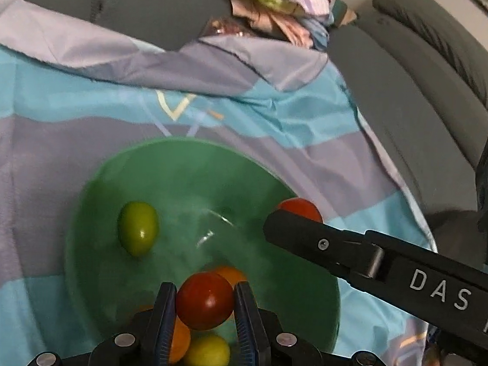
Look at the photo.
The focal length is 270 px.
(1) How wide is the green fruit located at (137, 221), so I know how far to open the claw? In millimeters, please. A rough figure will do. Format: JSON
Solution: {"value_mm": 33}
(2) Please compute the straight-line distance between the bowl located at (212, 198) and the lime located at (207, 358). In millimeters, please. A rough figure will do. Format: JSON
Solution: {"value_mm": 151}
